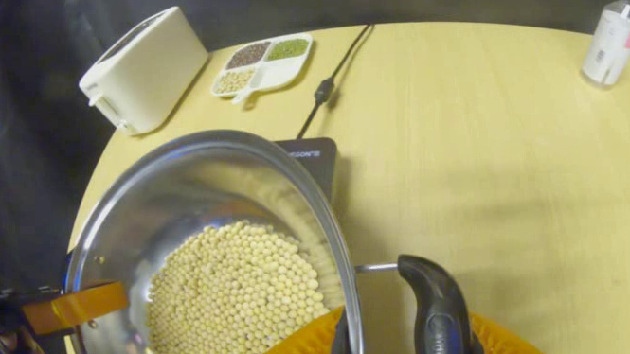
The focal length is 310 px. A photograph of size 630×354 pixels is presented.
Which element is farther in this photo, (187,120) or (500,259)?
(187,120)

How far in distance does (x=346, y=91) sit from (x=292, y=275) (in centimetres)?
29.4

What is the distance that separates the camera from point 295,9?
475 millimetres

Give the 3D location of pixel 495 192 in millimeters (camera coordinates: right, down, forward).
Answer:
(177, 17, 262)

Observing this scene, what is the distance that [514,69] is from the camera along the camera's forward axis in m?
0.342

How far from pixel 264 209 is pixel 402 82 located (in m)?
0.280

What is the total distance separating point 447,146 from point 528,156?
9.3cm

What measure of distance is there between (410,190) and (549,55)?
1.179 ft

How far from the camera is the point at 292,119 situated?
0.394 metres

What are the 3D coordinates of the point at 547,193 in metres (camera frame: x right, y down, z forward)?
(0.231, 0.018, 0.241)

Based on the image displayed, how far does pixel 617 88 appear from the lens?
26.8cm

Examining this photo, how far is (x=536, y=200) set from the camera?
242 millimetres

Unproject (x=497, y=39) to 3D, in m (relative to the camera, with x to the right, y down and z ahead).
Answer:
(0.282, -0.269, 0.389)

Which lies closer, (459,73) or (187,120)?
(459,73)

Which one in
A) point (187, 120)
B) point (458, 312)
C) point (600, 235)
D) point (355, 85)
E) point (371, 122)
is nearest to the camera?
point (458, 312)

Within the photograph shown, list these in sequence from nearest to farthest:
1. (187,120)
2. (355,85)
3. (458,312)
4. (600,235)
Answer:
(458,312) < (600,235) < (355,85) < (187,120)

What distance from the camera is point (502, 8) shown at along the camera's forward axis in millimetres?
380

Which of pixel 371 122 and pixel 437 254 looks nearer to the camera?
pixel 437 254

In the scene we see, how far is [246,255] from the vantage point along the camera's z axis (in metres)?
0.226

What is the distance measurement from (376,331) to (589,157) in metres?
0.317

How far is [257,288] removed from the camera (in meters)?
0.207

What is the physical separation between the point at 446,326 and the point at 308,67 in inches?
17.61

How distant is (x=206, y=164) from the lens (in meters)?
0.213
